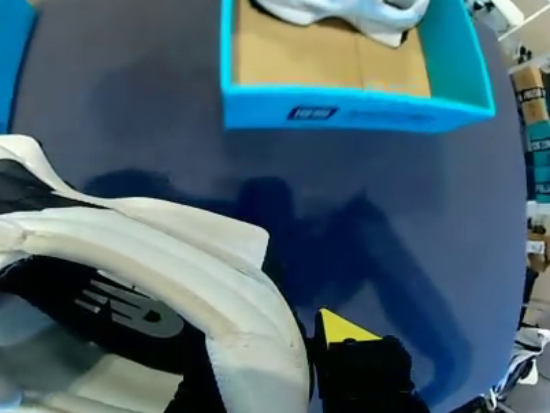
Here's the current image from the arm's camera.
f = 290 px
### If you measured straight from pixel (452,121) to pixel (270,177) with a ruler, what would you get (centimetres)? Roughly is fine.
about 28 cm

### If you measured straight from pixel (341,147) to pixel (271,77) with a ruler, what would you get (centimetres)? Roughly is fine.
about 15 cm

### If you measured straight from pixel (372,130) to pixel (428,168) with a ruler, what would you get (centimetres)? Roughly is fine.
about 13 cm

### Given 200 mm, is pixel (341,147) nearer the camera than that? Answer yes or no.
no

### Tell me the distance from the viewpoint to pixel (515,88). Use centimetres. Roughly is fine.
about 101 cm

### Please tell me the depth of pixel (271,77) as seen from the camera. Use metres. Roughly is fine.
about 0.39 m

